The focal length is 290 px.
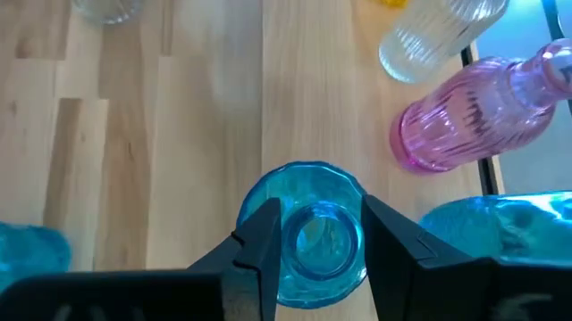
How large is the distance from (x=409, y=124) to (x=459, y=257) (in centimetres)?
18.3

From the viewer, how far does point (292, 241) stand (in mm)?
98

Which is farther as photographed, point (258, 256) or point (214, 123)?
point (214, 123)

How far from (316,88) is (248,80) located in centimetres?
8.1

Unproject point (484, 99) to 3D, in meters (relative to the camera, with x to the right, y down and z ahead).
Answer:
(0.109, -0.035, 0.161)

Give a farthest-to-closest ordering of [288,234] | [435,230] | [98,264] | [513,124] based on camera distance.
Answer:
[98,264] → [435,230] → [513,124] → [288,234]

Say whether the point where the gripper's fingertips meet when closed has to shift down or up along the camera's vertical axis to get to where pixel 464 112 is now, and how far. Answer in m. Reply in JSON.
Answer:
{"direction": "up", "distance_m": 0.047}

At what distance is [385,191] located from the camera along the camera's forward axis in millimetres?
247

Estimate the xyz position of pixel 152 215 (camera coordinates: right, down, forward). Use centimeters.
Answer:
(-12.6, 4.9, 26.2)

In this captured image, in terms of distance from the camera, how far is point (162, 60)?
0.967 ft

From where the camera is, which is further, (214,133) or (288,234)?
(214,133)

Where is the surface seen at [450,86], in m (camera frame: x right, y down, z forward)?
(0.103, -0.048, 0.186)

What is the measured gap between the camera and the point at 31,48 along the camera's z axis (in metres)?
0.280

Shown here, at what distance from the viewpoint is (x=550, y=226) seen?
0.491 feet

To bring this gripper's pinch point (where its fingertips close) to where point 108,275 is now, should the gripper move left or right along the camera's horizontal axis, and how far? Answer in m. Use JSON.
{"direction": "left", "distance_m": 0.033}

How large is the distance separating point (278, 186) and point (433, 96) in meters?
0.151

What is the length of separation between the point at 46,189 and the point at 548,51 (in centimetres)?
37.1

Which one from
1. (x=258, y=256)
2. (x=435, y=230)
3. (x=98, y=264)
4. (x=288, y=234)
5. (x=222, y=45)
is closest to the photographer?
(x=258, y=256)

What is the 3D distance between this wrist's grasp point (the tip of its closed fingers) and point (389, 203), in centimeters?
15.5

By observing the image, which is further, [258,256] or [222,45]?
[222,45]

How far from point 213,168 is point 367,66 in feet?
0.575

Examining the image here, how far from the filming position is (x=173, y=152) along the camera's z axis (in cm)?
27.6

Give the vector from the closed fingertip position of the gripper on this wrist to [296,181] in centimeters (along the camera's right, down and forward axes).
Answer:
(-0.9, -1.1, 0.3)

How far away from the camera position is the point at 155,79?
290mm

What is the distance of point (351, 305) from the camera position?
0.223m

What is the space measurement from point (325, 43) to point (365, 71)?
0.046m

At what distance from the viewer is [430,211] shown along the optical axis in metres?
0.239
